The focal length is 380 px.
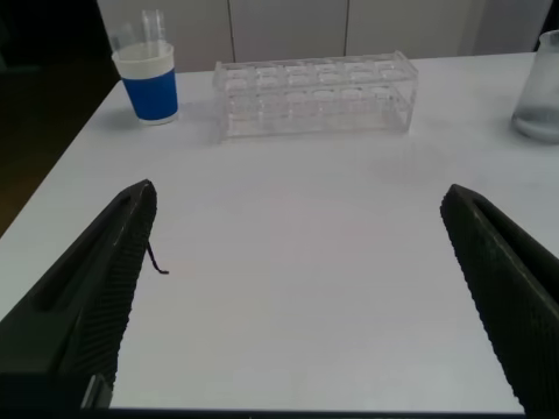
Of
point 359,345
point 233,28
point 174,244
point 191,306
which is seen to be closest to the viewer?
point 359,345

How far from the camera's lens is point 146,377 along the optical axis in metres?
0.249

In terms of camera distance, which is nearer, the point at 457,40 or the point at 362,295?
the point at 362,295

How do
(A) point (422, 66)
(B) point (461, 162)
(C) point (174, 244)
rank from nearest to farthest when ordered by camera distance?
(C) point (174, 244) → (B) point (461, 162) → (A) point (422, 66)

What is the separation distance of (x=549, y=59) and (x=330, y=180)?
259 mm

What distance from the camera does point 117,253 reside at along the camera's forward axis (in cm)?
8.6

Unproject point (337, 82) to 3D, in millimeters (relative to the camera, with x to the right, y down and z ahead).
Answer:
(67, -148, 440)

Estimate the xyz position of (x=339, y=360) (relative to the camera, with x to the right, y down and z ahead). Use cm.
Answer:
(4.0, 10.2, 25.5)

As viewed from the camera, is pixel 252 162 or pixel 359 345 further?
pixel 252 162

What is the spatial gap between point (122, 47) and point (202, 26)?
874 millimetres

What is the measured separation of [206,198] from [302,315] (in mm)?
168

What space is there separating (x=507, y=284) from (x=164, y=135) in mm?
463

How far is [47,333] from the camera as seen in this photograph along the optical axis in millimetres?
65

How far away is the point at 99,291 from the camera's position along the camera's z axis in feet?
0.250

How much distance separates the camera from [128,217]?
0.095 m

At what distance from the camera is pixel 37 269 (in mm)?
321

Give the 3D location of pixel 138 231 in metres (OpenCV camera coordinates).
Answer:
(-0.038, 0.006, 0.101)

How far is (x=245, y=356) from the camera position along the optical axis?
259mm

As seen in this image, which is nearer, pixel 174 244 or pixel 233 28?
pixel 174 244

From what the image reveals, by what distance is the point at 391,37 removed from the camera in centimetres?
121.9

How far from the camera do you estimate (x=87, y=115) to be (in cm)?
218.5

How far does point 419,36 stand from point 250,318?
3.782 feet

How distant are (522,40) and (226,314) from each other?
1373mm
